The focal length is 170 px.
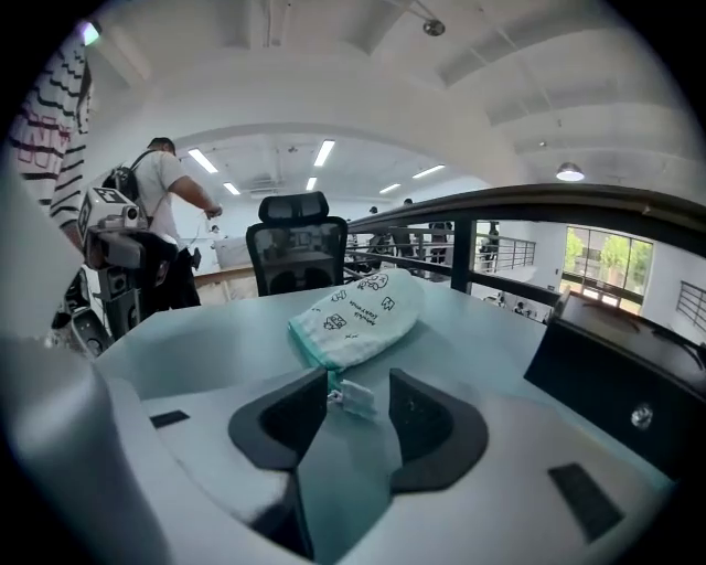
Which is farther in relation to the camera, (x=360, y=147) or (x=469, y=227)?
(x=360, y=147)

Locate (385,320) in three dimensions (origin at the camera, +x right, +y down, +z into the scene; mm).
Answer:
(39, 44, 213)

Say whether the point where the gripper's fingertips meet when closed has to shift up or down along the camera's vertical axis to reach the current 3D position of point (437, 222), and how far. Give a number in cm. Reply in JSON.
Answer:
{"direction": "up", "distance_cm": 27.3}

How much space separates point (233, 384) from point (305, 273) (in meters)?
0.720

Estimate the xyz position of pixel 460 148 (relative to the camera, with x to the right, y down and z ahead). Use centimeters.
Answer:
(189.3, -250.8, 219.1)

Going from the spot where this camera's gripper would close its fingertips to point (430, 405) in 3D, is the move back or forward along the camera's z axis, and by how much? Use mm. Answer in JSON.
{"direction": "back", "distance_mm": 50}

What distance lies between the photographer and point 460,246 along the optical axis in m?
0.451

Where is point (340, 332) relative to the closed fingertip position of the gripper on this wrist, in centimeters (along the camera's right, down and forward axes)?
(-1.2, 0.5, 10.0)

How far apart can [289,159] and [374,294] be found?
4735 millimetres

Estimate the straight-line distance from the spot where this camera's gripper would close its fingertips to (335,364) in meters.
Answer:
0.062

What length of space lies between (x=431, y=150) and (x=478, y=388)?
121.90 inches

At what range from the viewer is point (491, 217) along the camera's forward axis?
13.15 inches

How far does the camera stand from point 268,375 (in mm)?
161

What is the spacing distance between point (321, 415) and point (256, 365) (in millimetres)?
134

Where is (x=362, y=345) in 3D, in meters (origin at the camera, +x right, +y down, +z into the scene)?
(0.008, 0.067, 0.184)

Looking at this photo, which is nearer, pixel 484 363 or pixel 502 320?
pixel 484 363

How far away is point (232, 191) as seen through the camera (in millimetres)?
3992

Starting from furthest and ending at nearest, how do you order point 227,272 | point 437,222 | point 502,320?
point 227,272 → point 437,222 → point 502,320

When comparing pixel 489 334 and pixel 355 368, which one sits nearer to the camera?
pixel 355 368

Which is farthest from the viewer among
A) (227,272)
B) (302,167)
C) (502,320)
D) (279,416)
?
(302,167)

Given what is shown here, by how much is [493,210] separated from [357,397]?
1.570ft

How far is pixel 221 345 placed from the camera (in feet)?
0.672

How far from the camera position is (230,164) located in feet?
10.281

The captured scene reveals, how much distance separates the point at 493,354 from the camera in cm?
16.2

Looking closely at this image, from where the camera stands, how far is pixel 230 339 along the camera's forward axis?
224 mm

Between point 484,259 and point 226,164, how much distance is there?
708.4cm

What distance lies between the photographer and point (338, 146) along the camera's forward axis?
10.079 ft
